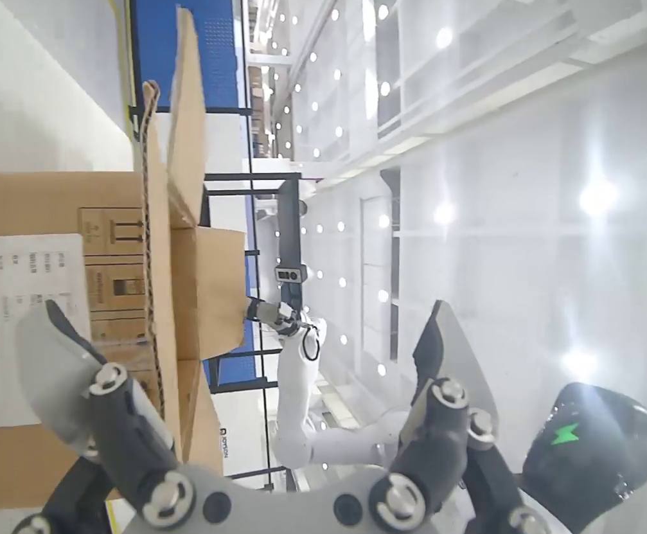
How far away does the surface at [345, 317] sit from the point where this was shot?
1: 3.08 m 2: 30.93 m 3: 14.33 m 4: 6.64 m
4

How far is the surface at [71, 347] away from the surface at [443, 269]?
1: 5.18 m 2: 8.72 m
1

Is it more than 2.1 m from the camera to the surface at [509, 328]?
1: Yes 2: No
1

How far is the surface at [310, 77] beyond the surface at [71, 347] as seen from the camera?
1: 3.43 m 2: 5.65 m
2

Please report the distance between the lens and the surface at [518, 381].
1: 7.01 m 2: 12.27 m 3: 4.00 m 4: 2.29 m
3

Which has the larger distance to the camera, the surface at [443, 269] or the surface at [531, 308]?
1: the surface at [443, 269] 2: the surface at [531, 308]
1

